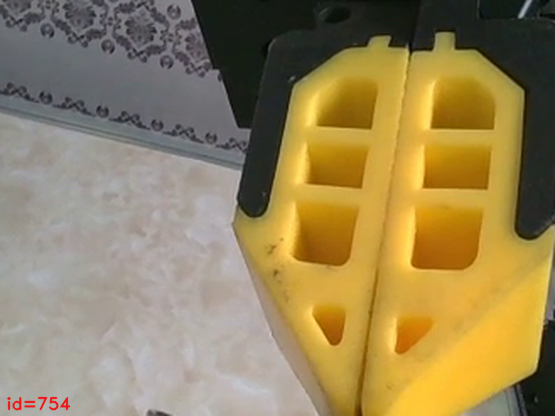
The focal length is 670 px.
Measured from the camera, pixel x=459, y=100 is 11 centimetres away.
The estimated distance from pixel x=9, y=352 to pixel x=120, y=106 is 35 centimetres.
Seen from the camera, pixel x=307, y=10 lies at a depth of 14 centimetres.
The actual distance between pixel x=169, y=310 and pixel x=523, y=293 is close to 45 centimetres.
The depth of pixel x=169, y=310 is 52 centimetres.
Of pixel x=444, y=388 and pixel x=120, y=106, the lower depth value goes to pixel x=444, y=388.
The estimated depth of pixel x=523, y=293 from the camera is 9 centimetres.
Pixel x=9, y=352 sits 46 centimetres from the camera.
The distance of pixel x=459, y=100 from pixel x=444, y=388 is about 5 centimetres.
